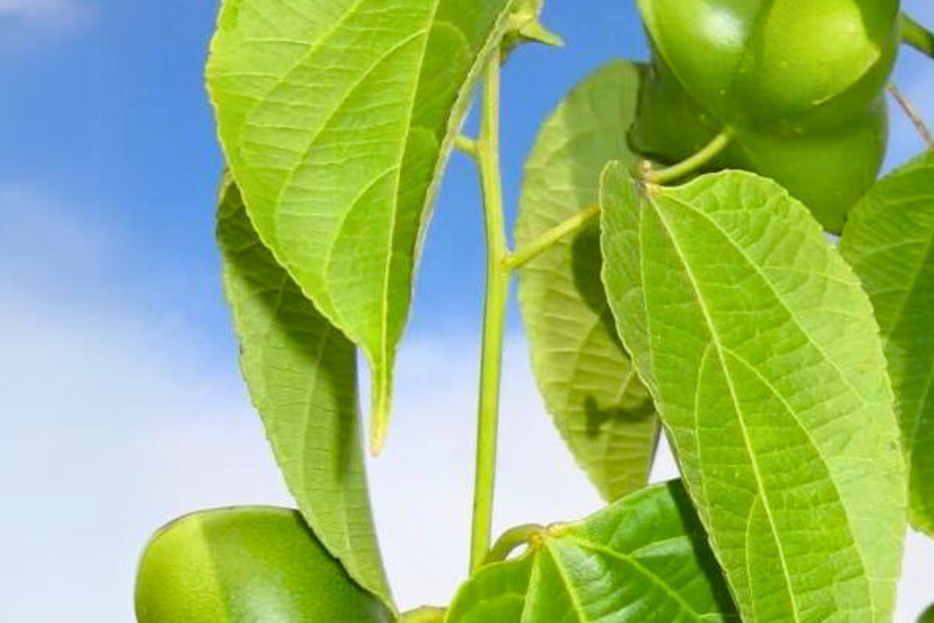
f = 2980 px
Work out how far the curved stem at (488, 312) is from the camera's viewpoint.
Its depth is about 38.9 cm.
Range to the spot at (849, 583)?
Maybe 36.8 cm.
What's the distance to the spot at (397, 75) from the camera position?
It's about 37.2 cm away.
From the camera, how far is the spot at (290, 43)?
Roughly 37.2 cm from the viewpoint.
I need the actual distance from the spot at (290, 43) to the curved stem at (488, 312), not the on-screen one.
About 4.3 cm, straight-line.
